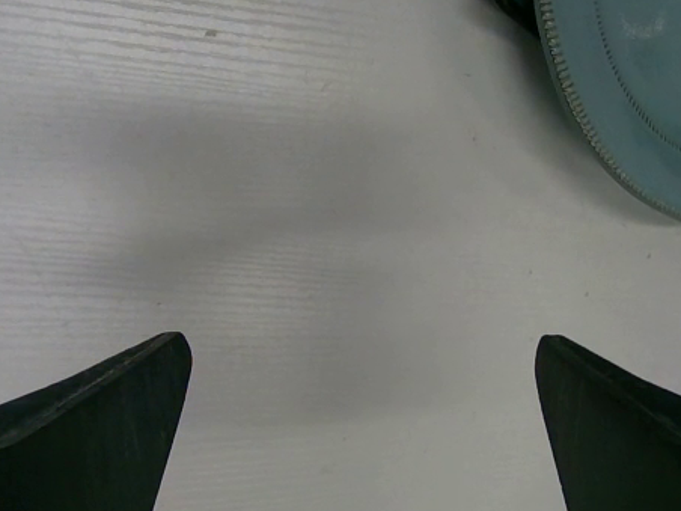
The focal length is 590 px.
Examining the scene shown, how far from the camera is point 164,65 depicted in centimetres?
21.5

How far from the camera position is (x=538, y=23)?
21.9cm

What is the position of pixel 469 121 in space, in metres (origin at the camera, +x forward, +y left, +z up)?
(0.247, -0.055, 0.057)

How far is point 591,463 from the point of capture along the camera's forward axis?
4.18 inches

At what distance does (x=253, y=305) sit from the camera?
245 mm

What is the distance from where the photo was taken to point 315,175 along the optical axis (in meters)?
0.238

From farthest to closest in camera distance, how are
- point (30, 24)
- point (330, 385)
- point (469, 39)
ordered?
1. point (330, 385)
2. point (469, 39)
3. point (30, 24)

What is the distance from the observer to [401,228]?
0.828ft

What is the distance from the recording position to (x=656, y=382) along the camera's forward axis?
31.0cm

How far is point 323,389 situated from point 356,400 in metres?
0.017

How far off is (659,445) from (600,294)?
0.735 feet

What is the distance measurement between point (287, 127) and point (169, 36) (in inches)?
2.01

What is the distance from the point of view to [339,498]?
28.0 cm

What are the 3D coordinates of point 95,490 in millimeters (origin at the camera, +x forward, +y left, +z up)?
(104, 43, -41)

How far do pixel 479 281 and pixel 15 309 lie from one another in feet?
0.620

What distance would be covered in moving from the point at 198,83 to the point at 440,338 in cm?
14.9

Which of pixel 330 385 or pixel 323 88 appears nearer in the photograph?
pixel 323 88

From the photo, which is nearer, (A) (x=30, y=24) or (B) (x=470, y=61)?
(A) (x=30, y=24)

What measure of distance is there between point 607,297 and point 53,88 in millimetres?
258

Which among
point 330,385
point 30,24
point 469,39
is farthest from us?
point 330,385

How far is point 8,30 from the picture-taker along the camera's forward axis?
0.202m

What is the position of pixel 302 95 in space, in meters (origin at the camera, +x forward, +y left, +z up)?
(0.229, 0.014, 0.061)

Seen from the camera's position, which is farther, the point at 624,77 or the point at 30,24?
the point at 624,77
